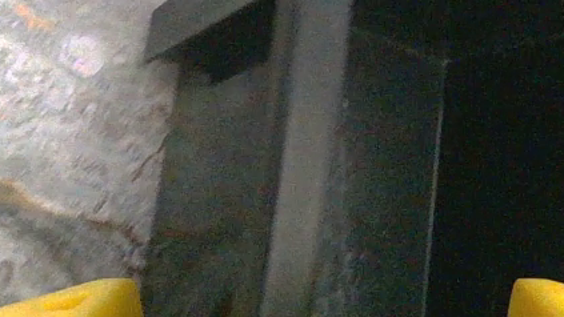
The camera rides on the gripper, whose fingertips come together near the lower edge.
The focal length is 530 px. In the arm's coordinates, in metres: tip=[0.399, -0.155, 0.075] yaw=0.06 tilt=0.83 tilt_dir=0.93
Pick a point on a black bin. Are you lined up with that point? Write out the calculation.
Black bin: at (298, 125)
Where the gripper would land if it went straight down: (200, 270)
Error right in the picture ≈ -0.018 m (measured parallel to the ground, though from here the point appears right of the landing spot)
Error up in the picture ≈ 0.029 m
Picture right, in the arm's axes = (cos(yaw), sin(yaw)) = (cos(0.06), sin(0.06)) = (0.998, 0.060)
Picture up, in the arm's axes = (-sin(yaw), cos(yaw)) = (-0.060, 0.998)
Move = error right × picture right + error up × picture up = -0.018 × (0.998, 0.060) + 0.029 × (-0.060, 0.998) = (-0.020, 0.028) m
Target = tip + move = (0.399, -0.155) + (-0.020, 0.028) = (0.379, -0.127) m
Distance to move = √((-0.020)² + 0.028²) = 0.034 m
Lined up (within 0.02 m)? 0.034 ≥ 0.02, so no
